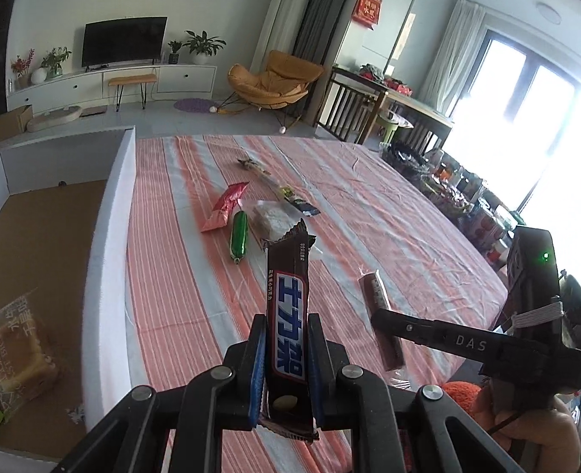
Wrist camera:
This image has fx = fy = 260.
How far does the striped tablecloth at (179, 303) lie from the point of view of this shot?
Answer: It's about 28 centimeters away.
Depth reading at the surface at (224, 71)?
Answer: Around 239 centimeters.
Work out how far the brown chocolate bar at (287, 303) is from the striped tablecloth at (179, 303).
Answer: It's about 22 centimeters.
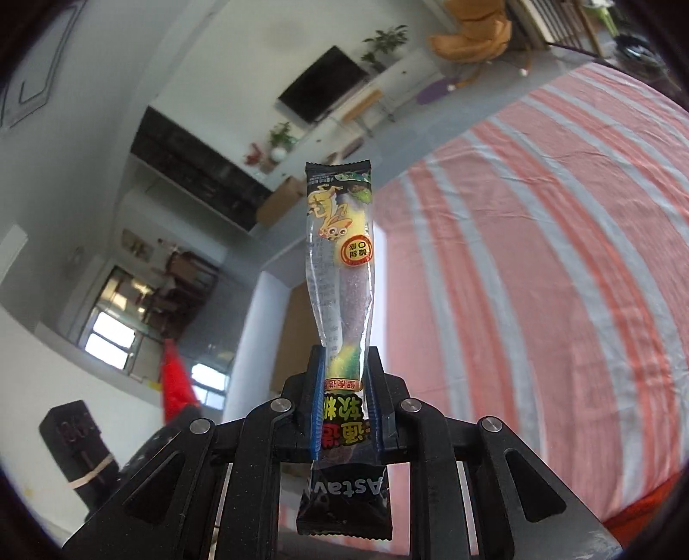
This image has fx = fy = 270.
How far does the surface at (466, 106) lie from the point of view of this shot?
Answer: It's about 141 centimeters away.
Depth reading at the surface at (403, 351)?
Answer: Around 37 centimeters.
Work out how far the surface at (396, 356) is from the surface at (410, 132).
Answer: It's about 198 centimeters.
